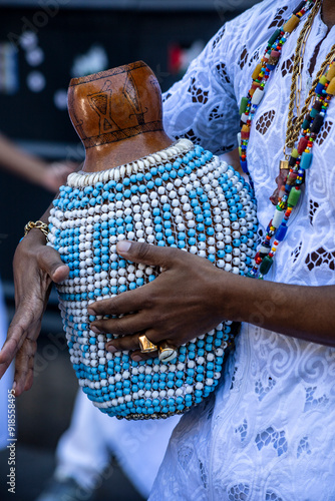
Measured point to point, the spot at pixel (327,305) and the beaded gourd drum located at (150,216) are 225 millimeters apart.
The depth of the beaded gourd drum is 1106 millimeters.
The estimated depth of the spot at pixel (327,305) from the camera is 1060 millimeters.
